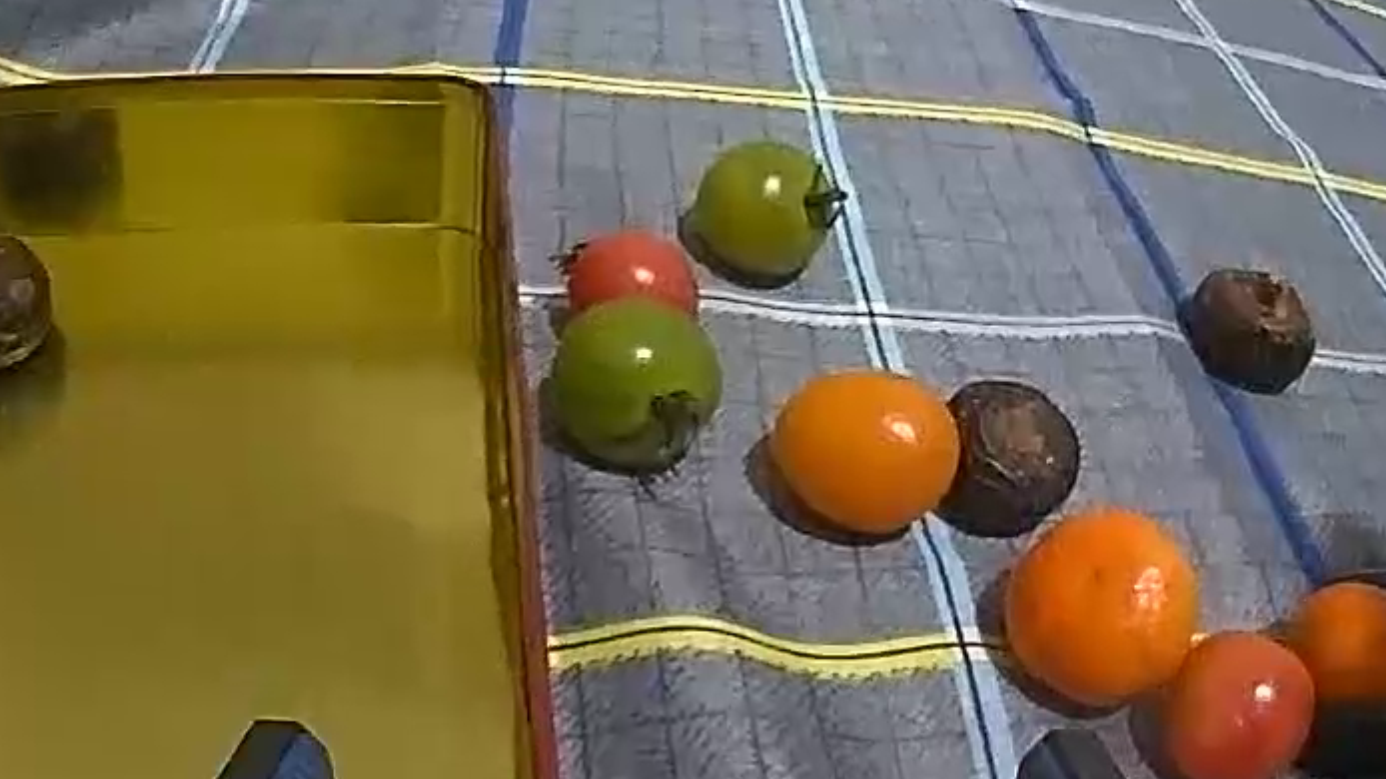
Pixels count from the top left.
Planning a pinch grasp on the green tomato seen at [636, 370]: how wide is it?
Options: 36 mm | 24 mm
36 mm
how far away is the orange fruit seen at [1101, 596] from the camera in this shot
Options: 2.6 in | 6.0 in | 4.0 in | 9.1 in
9.1 in
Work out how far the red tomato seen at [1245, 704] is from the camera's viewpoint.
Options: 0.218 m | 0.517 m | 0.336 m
0.218 m
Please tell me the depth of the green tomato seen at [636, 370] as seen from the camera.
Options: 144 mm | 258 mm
258 mm
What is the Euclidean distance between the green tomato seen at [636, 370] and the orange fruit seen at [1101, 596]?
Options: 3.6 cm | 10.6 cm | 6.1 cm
10.6 cm
